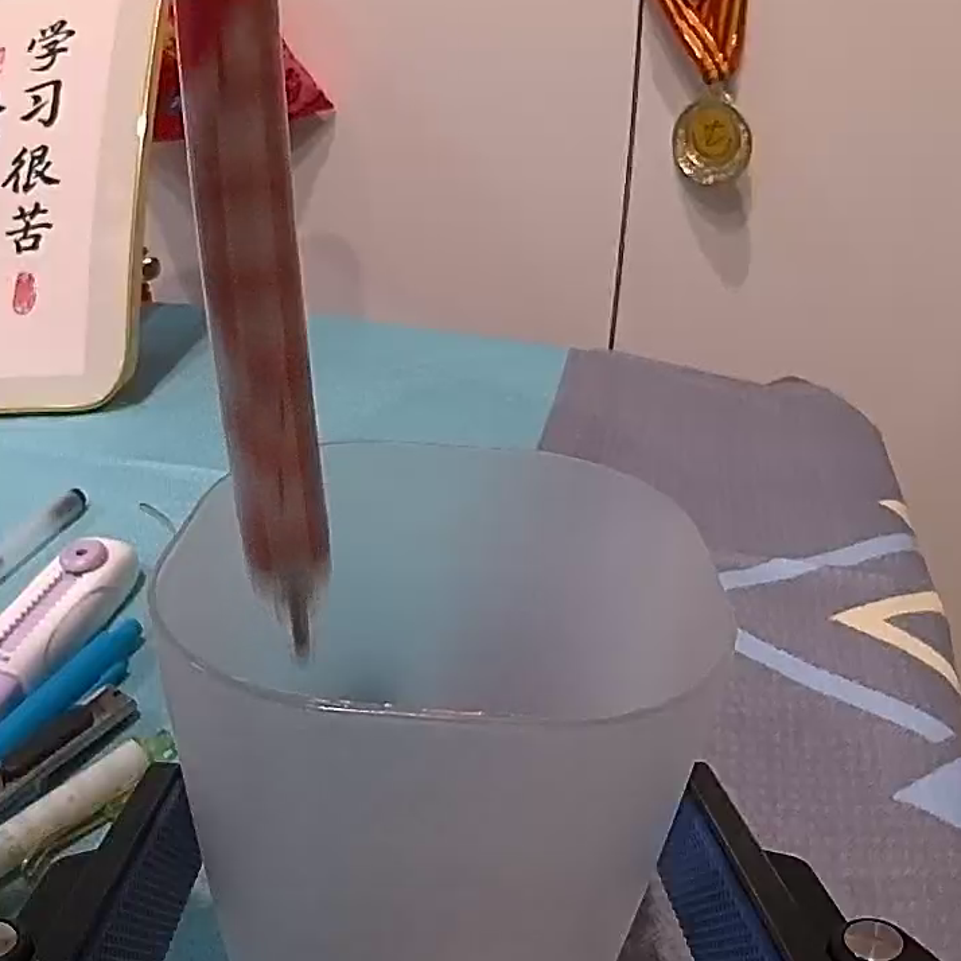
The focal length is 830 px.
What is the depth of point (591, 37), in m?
0.484
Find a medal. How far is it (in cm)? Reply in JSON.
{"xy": [709, 139], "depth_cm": 48.1}
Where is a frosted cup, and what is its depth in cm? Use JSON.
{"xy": [451, 785], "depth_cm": 8.3}
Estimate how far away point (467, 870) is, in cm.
8.9
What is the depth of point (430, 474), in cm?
12.5
